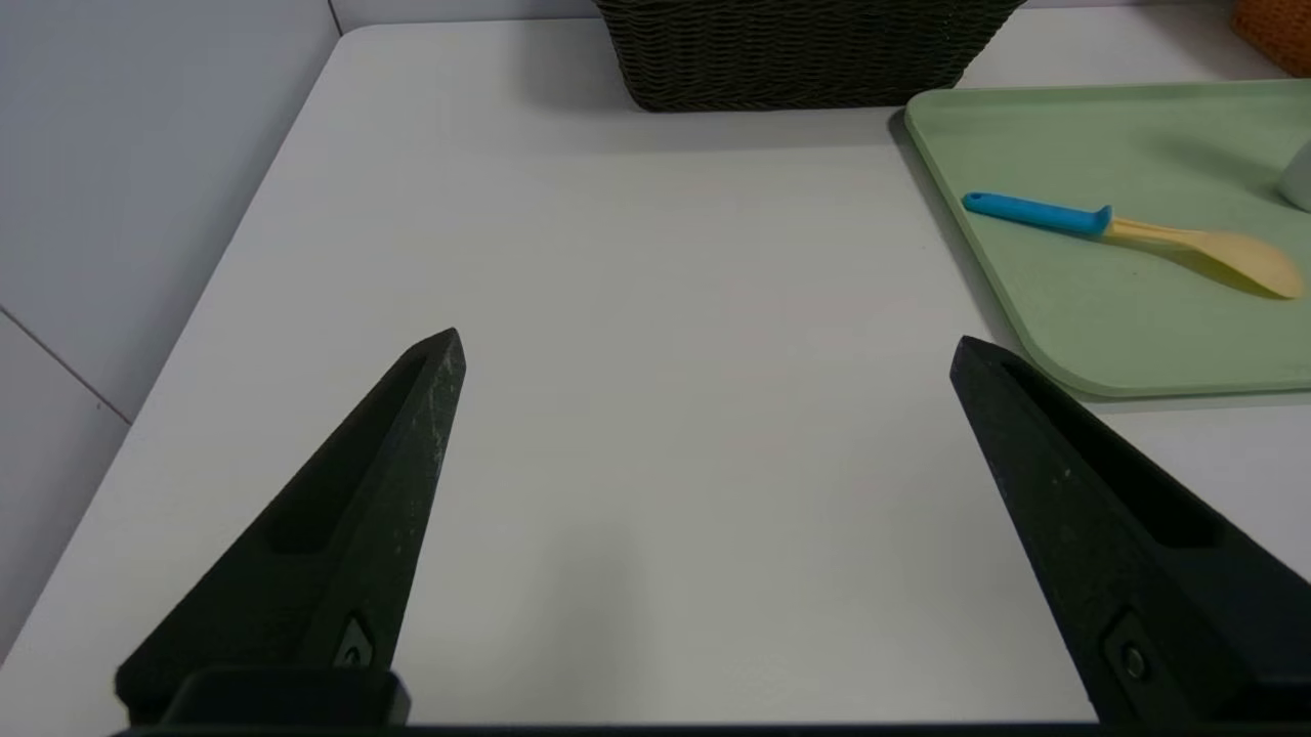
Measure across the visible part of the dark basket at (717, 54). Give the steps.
Physical span: about 23.8 cm
Opposite edges: (618, 55), (975, 55)
Span in the image = 975 - 618 = 357 px
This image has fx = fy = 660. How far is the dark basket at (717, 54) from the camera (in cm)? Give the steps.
Depth = focal length * physical span / span in the image = 660 * 23.8 / 357 = 44.0 cm
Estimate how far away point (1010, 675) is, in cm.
23.0
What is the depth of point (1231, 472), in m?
0.28
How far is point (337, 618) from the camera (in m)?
0.07
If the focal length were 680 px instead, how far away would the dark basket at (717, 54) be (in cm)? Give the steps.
Depth = focal length * physical span / span in the image = 680 * 23.8 / 357 = 45.3 cm
